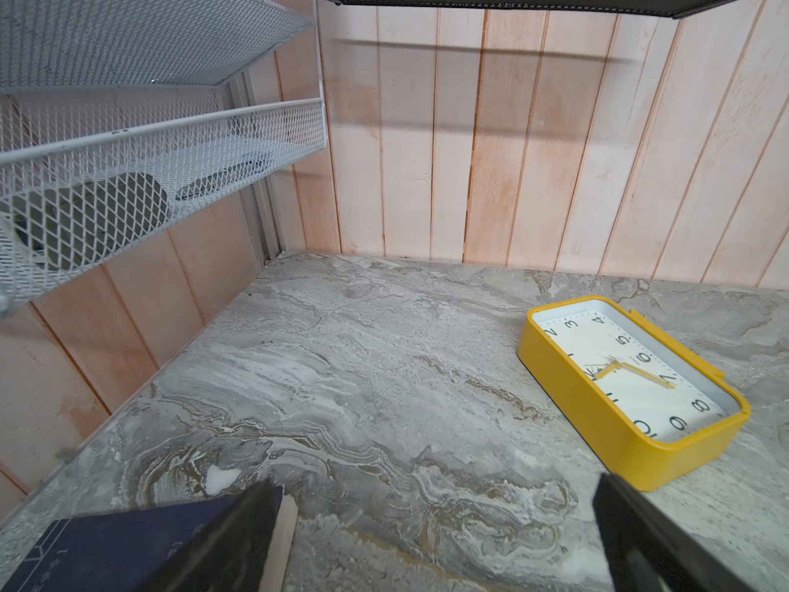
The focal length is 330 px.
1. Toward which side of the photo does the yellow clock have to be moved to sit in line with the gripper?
left
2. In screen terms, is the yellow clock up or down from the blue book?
up
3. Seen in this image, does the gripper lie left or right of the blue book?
right
